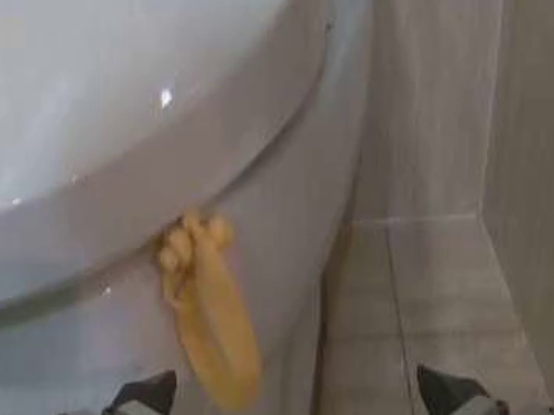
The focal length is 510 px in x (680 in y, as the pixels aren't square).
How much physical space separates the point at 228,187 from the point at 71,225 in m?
0.087

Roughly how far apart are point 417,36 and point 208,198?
0.633 m

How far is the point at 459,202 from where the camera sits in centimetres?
90.3

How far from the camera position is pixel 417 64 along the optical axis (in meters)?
0.823

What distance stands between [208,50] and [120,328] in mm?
116

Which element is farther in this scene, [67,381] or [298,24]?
[298,24]

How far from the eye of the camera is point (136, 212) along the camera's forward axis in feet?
0.768

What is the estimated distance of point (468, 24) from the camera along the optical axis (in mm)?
788

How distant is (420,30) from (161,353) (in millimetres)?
671

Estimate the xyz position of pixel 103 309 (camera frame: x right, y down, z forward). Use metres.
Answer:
(-0.079, 0.035, 0.234)

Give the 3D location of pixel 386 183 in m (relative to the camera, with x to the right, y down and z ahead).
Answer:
(0.196, -0.033, 0.906)

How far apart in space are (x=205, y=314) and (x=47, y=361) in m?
0.074

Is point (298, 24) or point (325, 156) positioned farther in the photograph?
point (325, 156)

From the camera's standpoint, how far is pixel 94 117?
23.5 centimetres

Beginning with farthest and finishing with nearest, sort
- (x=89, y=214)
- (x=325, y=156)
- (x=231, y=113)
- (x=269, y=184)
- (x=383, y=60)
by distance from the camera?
(x=383, y=60) → (x=325, y=156) → (x=269, y=184) → (x=231, y=113) → (x=89, y=214)

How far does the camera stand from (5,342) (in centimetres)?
22.3

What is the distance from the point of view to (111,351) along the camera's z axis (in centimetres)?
23.9

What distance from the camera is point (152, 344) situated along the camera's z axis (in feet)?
0.822

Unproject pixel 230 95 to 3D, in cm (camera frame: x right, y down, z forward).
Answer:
(-2.4, -4.3, 26.5)

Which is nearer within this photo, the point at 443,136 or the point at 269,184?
the point at 269,184

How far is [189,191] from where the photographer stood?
0.252 m

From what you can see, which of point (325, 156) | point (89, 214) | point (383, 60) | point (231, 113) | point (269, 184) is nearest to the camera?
point (89, 214)

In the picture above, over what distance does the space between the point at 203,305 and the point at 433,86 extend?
67.2 centimetres
